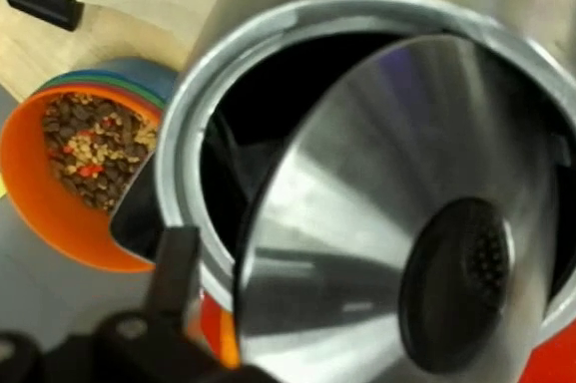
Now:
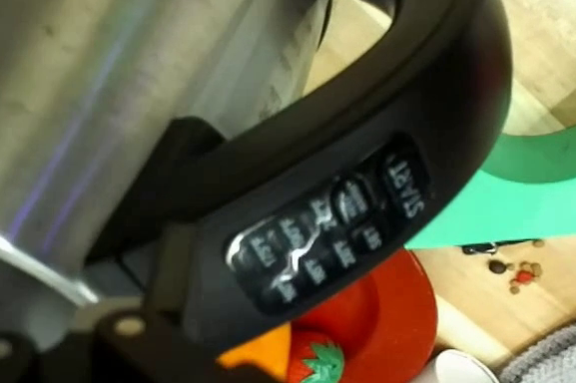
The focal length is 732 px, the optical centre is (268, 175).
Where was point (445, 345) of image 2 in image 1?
out of view
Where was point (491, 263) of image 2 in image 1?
out of view
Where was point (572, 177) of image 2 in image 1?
out of view
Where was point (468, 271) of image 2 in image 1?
out of view
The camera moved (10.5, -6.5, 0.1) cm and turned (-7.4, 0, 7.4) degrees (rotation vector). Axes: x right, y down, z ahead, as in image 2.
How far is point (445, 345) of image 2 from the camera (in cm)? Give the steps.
Match in image 1: out of view, so can't triangulate
Estimated depth ≈ 48.7 cm
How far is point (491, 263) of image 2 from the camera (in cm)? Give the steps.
Match in image 1: out of view, so can't triangulate
Estimated depth ≈ 43.1 cm
